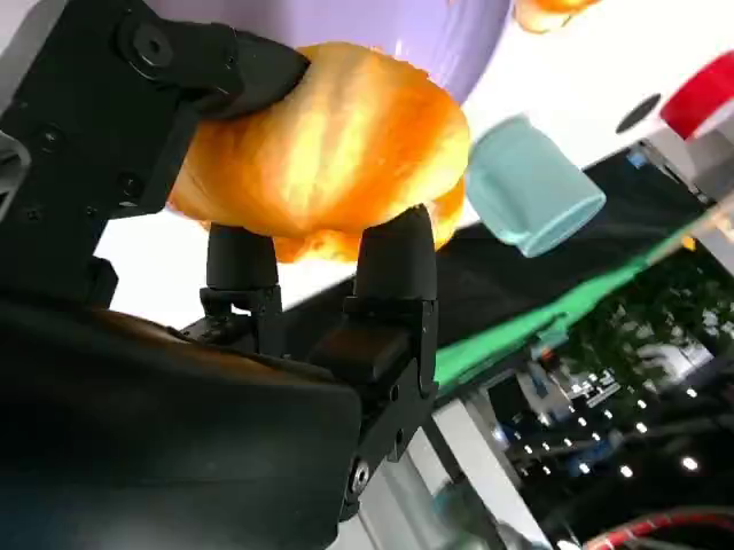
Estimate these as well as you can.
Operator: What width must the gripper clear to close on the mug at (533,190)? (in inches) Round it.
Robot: I'd say 3 inches.
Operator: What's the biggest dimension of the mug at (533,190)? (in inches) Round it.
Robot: Maybe 5 inches.
